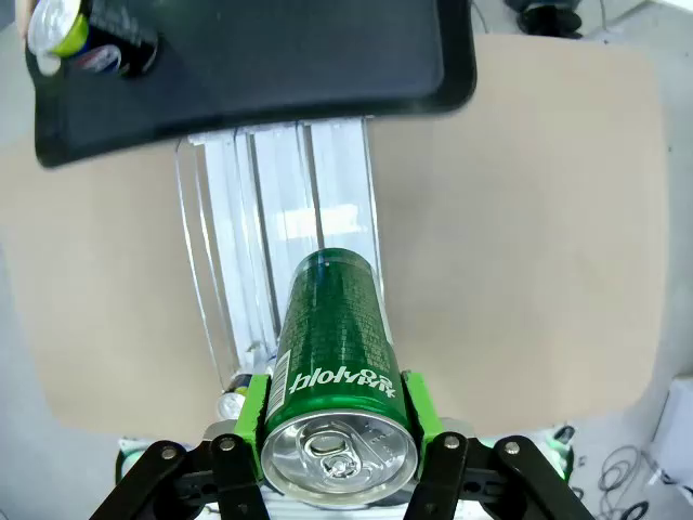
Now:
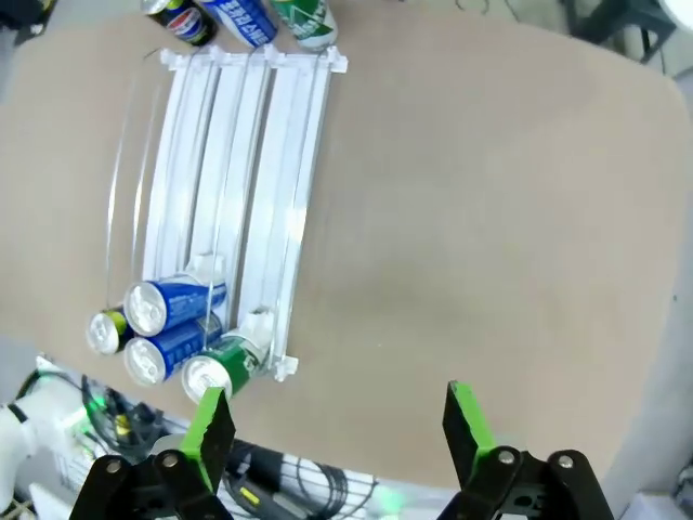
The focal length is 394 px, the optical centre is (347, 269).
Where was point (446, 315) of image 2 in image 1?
[507, 295]
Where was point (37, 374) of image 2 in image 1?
[122, 456]
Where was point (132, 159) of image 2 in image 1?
[187, 240]
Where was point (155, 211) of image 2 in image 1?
[231, 282]
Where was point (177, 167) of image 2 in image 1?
[240, 237]
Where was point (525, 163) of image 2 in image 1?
[539, 157]
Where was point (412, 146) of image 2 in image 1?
[448, 168]
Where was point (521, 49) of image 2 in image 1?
[514, 57]
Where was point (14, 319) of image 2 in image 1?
[97, 416]
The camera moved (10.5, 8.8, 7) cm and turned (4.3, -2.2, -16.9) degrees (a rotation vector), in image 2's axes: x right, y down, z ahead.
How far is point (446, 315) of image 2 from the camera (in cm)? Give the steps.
Same point in image 1: (507, 295)
Lens distortion: too large to triangulate
Estimated depth ≈ 43.5 cm
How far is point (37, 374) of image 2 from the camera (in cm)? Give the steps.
Same point in image 1: (122, 456)
Lens distortion: too large to triangulate
Estimated depth ≈ 72.3 cm
